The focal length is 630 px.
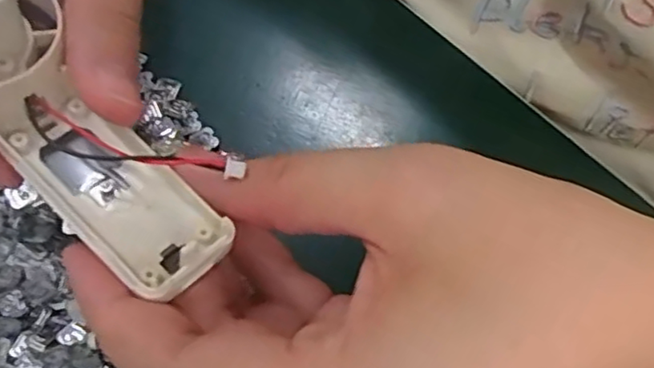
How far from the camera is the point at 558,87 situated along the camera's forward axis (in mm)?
281

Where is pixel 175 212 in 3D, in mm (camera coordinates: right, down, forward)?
(-35, 7, 145)

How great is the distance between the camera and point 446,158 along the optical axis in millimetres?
127

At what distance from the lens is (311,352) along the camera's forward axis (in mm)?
111

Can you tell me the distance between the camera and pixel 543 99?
28.7 cm

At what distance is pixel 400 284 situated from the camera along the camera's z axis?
0.118 metres

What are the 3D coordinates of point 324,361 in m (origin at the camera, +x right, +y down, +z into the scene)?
(0.000, 0.031, 0.110)

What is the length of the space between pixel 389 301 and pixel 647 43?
166mm

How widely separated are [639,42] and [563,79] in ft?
0.173

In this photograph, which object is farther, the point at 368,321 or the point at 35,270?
the point at 35,270

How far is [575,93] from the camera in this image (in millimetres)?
279

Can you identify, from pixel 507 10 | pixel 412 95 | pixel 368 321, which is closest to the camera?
pixel 368 321

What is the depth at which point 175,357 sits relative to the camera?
117 millimetres

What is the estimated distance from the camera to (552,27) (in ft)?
0.873

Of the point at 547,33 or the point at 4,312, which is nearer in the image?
the point at 4,312

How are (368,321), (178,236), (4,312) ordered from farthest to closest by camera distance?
(4,312) → (178,236) → (368,321)

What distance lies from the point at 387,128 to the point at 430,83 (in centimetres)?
3.4

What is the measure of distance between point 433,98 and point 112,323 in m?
0.239

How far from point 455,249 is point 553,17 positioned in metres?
0.180

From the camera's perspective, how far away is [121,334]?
0.123 metres

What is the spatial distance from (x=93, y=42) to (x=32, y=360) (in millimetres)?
128

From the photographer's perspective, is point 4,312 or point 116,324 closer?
point 116,324

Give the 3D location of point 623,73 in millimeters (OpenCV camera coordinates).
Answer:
(126, -47, 266)
